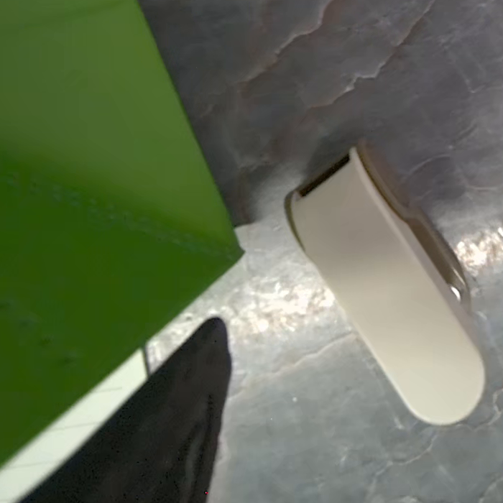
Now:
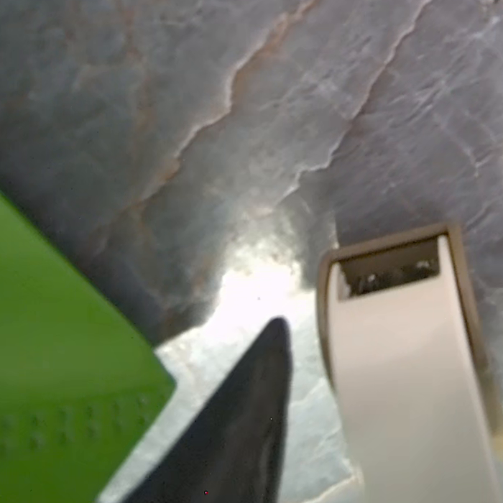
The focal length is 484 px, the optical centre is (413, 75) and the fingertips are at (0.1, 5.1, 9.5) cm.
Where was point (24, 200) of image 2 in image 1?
[164, 67]
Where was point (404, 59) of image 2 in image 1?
[435, 12]
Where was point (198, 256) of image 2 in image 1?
[274, 129]
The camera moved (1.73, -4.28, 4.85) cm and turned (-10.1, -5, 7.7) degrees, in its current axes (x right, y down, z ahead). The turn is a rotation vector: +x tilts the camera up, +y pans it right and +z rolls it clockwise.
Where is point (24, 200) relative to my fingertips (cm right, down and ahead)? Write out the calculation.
Same point in image 1: (164, 67)
Lens distortion: small
With the camera's turn undone = (164, 67) rotated by (10.1, 5, -7.7) degrees = (208, 13)
Parallax in y = 13 - 200 = -187 px
Pixels from centre = 13 - 75 = -62 px
Depth = (focal length * move down - pixels from centre * move ahead) / parallax = (484 * (-4.28) - (-62) * 4.85) / (-187) = (-2071.52 - (-300.7)) / (-187) = -1770.82 / (-187) = 9.5 cm
Right of the camera = (x - centre x) * depth / focal length = (24 - 413) * 9.5 / 484 = -7.6 cm
Down from the camera = (y - centre y) * depth / focal length = (200 - 75) * 9.5 / 484 = 2.5 cm
From the fingertips = (right, down, depth) - fingertips = (-7.6, 2.5, 9.5) - (0.1, 5.1, 9.5) = (-7.7, -2.6, 0.0) cm
Between the fingers? no
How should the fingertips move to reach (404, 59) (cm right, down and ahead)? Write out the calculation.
Same point in image 1: (435, 12)
Lens distortion: small
With the camera's turn undone = (435, 12) rotated by (10.1, 5, -7.7) degrees = (464, -84)
Parallax in y = -84 - 59 = -143 px
Pixels from centre = -84 - 75 = -159 px
Depth = (focal length * move down - pixels from centre * move ahead) / parallax = (484 * (-4.28) - (-159) * 4.85) / (-143) = (-2071.52 - (-771.15)) / (-143) = -1300.37 / (-143) = 9.1 cm
Right of the camera = (x - centre x) * depth / focal length = (404 - 413) * 9.1 / 484 = -0.2 cm
Down from the camera = (y - centre y) * depth / focal length = (59 - 75) * 9.1 / 484 = -0.3 cm
From the fingertips = (right, down, depth) - fingertips = (-0.2, -0.3, 9.1) - (0.1, 5.1, 9.5) = (-0.3, -5.4, -0.4) cm
Between the fingers? no
